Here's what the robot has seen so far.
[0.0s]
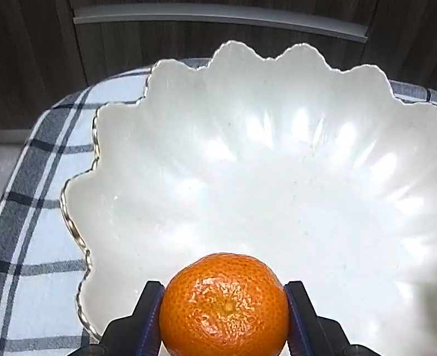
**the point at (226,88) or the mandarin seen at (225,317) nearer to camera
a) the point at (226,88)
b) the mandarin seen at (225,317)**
b) the mandarin seen at (225,317)

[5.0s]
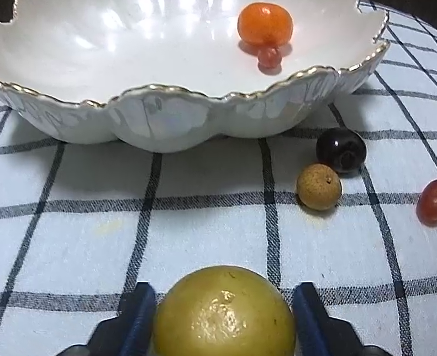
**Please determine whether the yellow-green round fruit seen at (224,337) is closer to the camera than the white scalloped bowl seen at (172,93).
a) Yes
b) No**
a) Yes

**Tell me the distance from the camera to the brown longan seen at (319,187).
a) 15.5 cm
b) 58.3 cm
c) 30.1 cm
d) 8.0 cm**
a) 15.5 cm

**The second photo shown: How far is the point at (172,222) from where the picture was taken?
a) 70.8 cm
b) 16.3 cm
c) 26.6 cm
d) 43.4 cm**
b) 16.3 cm

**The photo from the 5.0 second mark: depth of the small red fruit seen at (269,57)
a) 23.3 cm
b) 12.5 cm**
a) 23.3 cm

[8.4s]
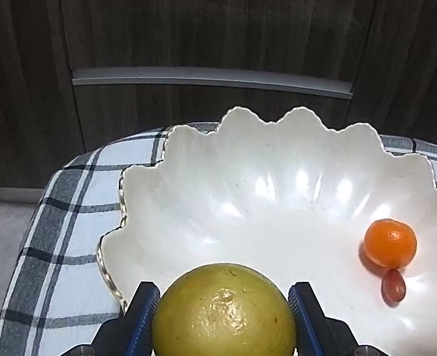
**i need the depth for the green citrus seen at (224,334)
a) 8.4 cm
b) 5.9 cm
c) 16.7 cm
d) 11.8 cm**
a) 8.4 cm

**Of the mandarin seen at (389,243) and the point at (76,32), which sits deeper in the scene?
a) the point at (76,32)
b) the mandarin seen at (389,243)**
a) the point at (76,32)

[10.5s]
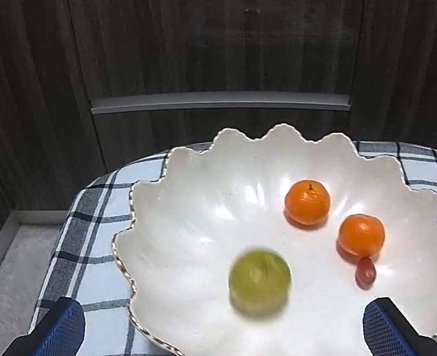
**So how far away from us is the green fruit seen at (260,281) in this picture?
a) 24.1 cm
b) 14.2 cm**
a) 24.1 cm

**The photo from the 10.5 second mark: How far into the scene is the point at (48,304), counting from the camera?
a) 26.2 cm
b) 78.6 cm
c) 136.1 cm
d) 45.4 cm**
a) 26.2 cm

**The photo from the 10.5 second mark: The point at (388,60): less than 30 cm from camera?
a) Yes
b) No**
b) No

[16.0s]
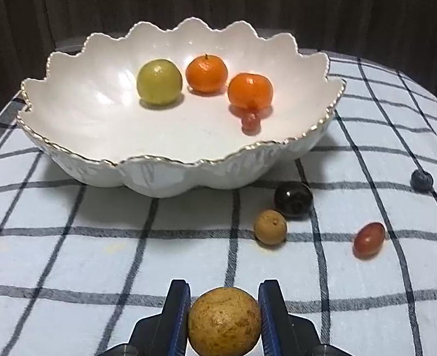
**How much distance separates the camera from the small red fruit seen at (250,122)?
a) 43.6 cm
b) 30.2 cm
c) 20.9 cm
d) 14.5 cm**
b) 30.2 cm

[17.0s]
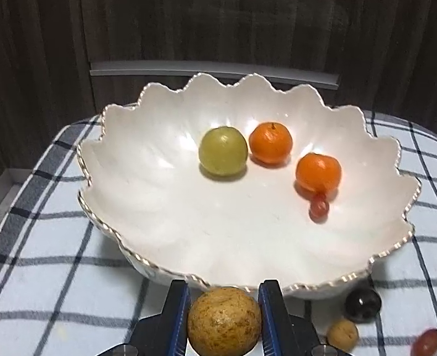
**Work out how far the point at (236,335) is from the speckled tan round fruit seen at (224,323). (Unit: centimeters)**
0.6 cm

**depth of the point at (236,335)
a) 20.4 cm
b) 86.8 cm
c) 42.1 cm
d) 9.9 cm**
d) 9.9 cm

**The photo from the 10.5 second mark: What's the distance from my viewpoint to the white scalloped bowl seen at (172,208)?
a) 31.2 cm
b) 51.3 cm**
a) 31.2 cm

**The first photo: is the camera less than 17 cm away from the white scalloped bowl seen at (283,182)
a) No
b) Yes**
a) No

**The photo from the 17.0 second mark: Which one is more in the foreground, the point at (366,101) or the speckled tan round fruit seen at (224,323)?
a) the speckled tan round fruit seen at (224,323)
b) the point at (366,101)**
a) the speckled tan round fruit seen at (224,323)

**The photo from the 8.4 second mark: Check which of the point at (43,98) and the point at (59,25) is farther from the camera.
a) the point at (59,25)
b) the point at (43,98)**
b) the point at (43,98)

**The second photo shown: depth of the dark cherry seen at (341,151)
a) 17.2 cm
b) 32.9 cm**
a) 17.2 cm

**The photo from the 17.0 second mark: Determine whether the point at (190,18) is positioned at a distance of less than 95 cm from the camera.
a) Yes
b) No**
a) Yes

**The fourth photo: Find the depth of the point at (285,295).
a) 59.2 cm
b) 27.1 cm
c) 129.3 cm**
b) 27.1 cm

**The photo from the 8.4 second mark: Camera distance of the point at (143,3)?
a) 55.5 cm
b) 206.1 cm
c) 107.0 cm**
a) 55.5 cm

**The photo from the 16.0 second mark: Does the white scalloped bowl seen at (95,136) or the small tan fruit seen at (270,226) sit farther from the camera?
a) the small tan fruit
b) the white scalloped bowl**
b) the white scalloped bowl

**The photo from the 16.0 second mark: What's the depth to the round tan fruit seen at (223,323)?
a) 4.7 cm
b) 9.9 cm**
b) 9.9 cm

